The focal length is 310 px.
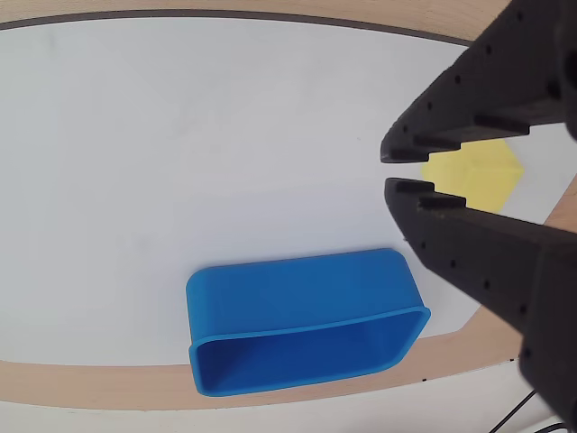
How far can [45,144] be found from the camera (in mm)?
201

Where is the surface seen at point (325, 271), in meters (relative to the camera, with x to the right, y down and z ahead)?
(0.059, 0.033, 0.292)

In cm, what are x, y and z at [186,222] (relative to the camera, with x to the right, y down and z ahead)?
(-6.3, -1.2, 25.5)

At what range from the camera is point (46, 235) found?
9.69 inches

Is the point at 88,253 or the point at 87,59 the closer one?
the point at 87,59

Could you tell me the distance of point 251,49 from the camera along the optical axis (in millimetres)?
180

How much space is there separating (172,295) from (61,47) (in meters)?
0.212

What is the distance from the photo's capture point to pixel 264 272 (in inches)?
11.33

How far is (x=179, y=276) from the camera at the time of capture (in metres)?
0.292

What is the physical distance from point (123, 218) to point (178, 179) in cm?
5.8

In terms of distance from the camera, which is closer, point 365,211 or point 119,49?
point 119,49

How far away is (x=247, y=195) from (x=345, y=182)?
7.9cm

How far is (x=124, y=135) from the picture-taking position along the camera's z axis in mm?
205

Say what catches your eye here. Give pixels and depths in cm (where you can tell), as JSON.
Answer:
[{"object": "bin", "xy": [298, 283]}, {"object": "cube", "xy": [477, 176]}, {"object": "board", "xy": [179, 135], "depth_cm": 20.9}]

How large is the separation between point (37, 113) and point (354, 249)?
10.47 inches

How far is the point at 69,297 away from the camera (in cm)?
29.0

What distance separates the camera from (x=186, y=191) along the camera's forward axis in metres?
0.237
